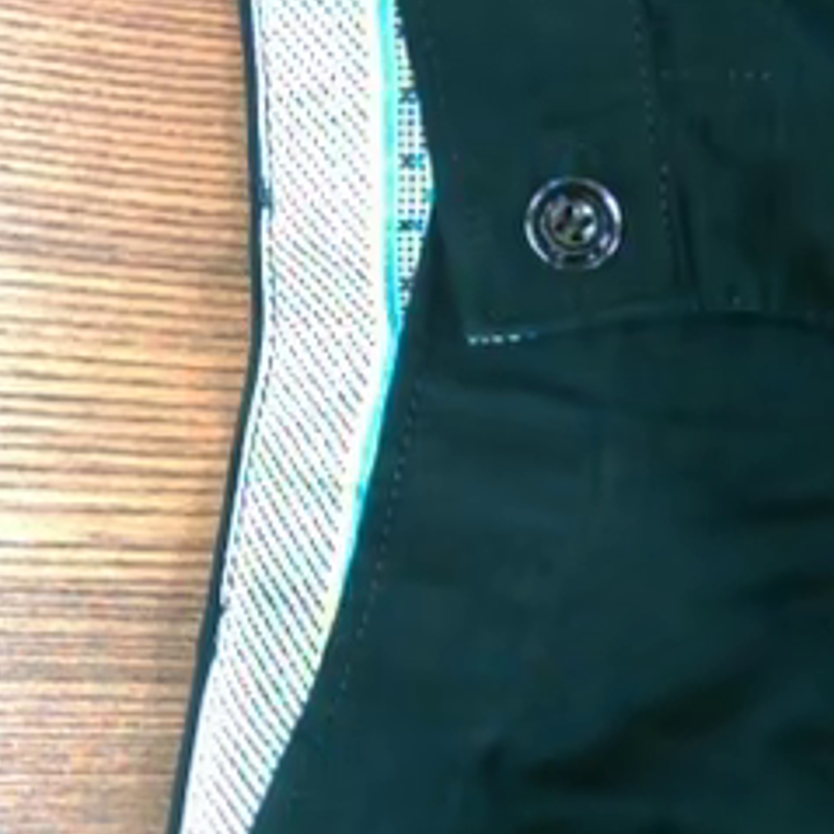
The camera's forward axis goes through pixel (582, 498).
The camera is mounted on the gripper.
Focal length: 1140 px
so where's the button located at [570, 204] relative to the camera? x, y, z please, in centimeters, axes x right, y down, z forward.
(-0.1, -5.0, 19.1)
